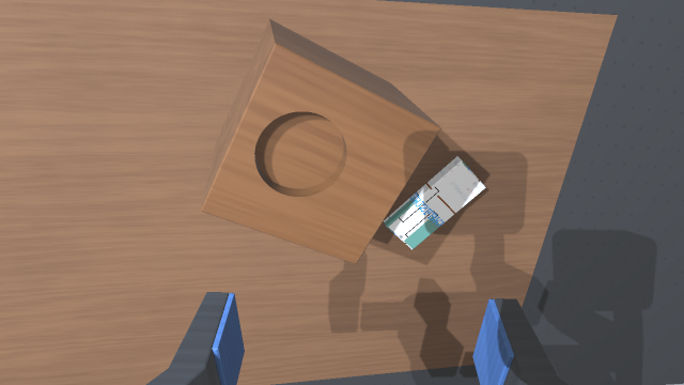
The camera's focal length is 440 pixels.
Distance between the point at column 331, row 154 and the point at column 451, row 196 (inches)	3.9 in
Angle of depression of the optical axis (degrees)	61°
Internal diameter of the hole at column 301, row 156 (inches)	1.2 in
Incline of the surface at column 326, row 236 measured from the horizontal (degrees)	0°
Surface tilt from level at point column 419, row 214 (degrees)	0°
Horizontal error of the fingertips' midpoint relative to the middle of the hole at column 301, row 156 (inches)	1.0 in
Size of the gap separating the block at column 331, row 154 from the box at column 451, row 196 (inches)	1.4 in
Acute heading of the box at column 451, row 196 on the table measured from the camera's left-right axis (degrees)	43°
